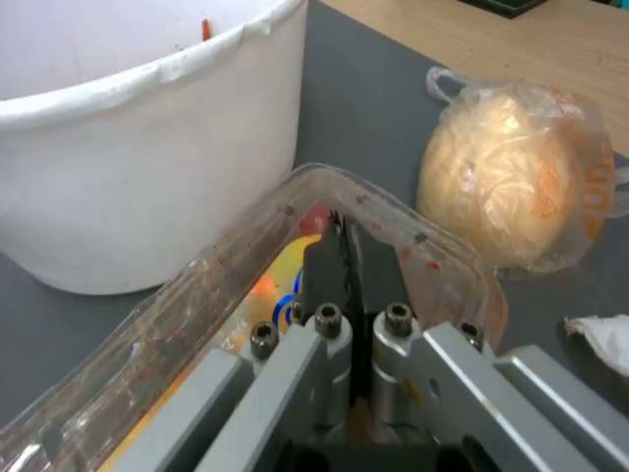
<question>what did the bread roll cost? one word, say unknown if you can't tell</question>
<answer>Unknown</answer>
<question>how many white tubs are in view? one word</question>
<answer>One</answer>
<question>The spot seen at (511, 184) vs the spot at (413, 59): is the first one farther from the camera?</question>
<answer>no</answer>
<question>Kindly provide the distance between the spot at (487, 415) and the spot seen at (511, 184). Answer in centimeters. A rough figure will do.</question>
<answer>approximately 11 centimetres</answer>
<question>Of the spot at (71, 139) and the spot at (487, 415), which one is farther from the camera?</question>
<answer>the spot at (71, 139)</answer>
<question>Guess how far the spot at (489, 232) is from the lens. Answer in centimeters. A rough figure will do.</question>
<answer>approximately 15 centimetres</answer>
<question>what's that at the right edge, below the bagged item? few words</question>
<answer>a crumpled white tissue or paper</answer>
